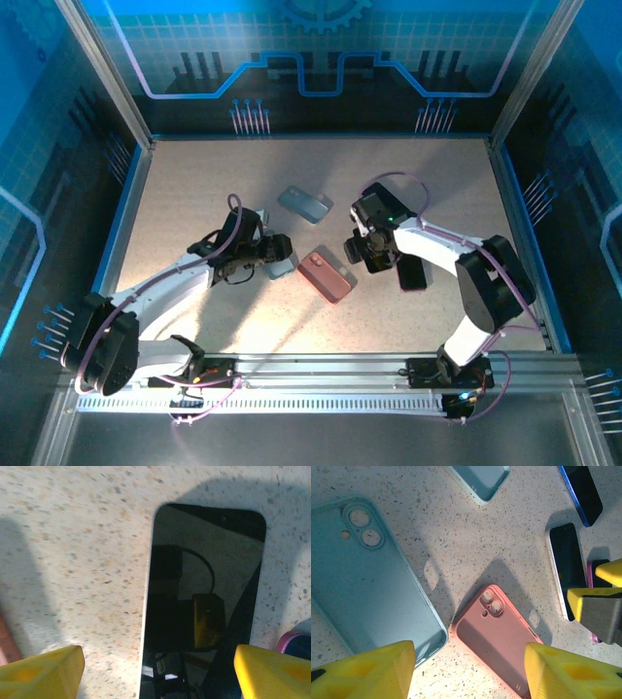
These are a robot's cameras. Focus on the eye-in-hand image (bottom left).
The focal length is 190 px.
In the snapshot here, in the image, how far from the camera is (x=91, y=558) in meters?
0.127

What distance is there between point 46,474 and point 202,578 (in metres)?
0.122

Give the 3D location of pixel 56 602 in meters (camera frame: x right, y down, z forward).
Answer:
(-0.068, 0.012, 0.129)

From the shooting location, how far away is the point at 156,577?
12.7 cm

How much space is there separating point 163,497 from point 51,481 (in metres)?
0.074

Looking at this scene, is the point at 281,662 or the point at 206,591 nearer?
the point at 281,662

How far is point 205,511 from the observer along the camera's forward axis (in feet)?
0.405

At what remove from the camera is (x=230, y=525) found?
0.408 feet

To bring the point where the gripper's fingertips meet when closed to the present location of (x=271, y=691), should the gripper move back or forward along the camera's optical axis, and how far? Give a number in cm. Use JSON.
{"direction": "back", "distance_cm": 2.8}

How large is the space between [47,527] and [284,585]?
16.4 centimetres

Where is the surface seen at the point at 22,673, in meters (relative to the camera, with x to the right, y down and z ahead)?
(-0.051, 0.034, 0.072)

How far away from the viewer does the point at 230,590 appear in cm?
12.8

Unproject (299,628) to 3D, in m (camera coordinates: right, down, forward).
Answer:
(0.101, 0.031, 0.132)

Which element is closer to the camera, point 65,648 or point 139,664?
point 65,648

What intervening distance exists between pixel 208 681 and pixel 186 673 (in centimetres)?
1.7

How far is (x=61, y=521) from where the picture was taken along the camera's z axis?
12.4cm

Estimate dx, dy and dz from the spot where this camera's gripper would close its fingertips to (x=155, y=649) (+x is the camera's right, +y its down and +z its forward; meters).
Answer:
(-0.002, 0.011, 0.038)

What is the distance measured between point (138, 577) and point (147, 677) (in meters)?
0.070

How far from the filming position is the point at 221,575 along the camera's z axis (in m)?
0.128

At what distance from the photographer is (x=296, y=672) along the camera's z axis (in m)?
0.071

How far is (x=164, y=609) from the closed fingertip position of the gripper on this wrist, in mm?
40

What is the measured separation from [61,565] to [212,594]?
10.3cm

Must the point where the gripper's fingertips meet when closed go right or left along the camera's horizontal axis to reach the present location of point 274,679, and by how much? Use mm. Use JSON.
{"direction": "right", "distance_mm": 38}

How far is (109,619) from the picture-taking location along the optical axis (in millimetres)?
130

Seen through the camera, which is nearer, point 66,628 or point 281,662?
point 281,662
